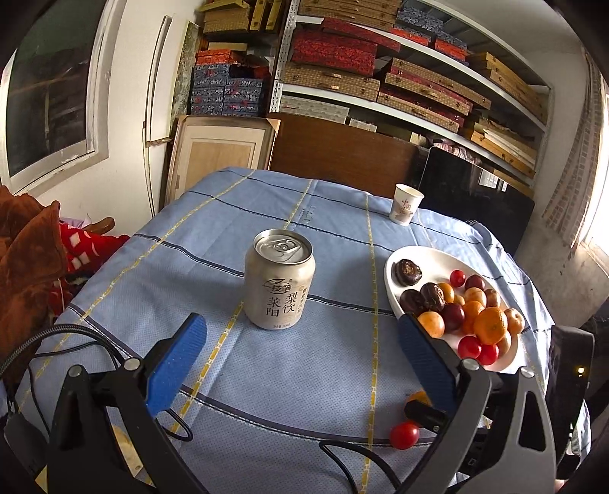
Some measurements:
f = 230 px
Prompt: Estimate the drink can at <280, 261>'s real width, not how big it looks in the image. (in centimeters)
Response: ~5.9 cm

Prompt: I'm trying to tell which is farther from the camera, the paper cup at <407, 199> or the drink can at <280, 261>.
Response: the paper cup

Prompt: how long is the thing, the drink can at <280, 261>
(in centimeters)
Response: ~10.0 cm

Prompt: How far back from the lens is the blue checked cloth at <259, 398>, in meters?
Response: ~0.170 m

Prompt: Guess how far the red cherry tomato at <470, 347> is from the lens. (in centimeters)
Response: ~20.7 cm

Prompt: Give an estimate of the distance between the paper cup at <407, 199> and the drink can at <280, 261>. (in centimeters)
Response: ~40.7 cm

